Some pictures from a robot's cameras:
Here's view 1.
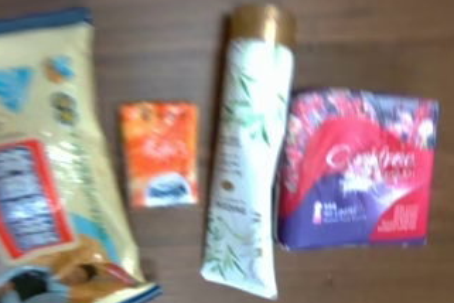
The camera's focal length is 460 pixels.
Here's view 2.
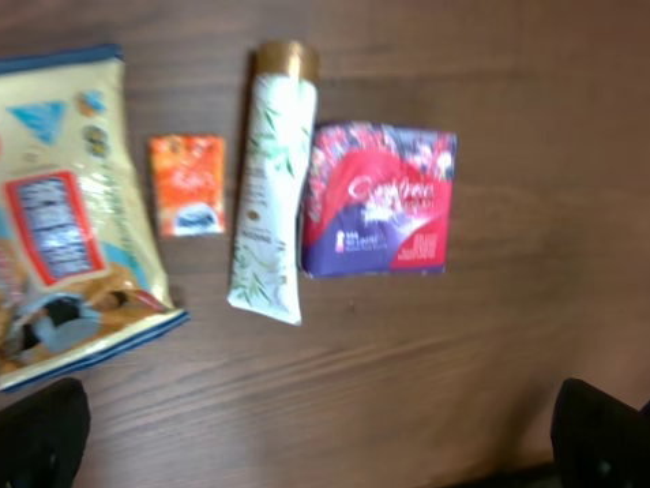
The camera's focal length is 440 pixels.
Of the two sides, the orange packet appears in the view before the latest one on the left.
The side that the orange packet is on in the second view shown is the left.
